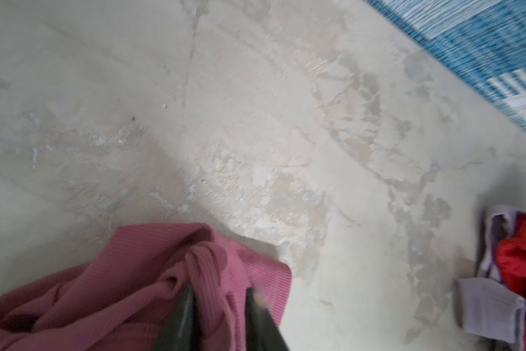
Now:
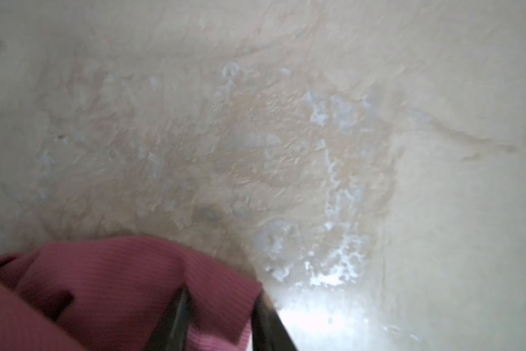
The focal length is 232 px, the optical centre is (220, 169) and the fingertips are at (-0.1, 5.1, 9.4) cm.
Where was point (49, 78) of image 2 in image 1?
[204, 151]
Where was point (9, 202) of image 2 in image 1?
[164, 208]
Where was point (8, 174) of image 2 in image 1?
[168, 192]
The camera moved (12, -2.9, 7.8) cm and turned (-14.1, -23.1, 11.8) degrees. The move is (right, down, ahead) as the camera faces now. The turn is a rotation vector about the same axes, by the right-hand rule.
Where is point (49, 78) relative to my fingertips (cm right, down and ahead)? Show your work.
In image 1: (204, 151)
Lens distortion: small
Corrected for the turn = (204, 151) rotated by (14.1, 23.1, -11.8) degrees = (292, 82)
Parallax in x = 292 - 49 = 243 px
Pixels from centre = 292 - 220 = 72 px
Depth = (focal length · move right - pixels from centre · move ahead) / parallax = (232 · 12 - 72 · 7.8) / 243 = (2784 - 561.6) / 243 = 2222.4 / 243 = 9.1 cm
Right of the camera ≈ -6.8 cm
Down from the camera ≈ -3.3 cm
Offset = (right, down, depth) - fingertips = (-6.8, -3.3, 9.1) - (-0.1, 5.1, 9.4) = (-6.7, -8.4, -0.3) cm
Would closing now pinch that exact spot? no
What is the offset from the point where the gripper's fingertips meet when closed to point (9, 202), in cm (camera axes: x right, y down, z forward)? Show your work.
In image 1: (164, 208)
Lens distortion: small
Corrected for the turn = (164, 208) rotated by (14.1, 23.1, -11.8) degrees = (262, 151)
Parallax in x = 262 - 9 = 253 px
Pixels from centre = 262 - 220 = 42 px
Depth = (focal length · move right - pixels from centre · move ahead) / parallax = (232 · 12 - 42 · 7.8) / 253 = (2784 - 327.6) / 253 = 2456.4 / 253 = 9.7 cm
Right of the camera = (x - centre x) · depth / focal length = (9 - 220) · 9.7 / 232 = -8.8 cm
Down from the camera = (y - centre y) · depth / focal length = (202 - 169) · 9.7 / 232 = 1.4 cm
Offset = (right, down, depth) - fingertips = (-8.8, 1.4, 9.7) - (-0.1, 5.1, 9.4) = (-8.7, -3.7, 0.3) cm
Would closing now pinch that exact spot? no
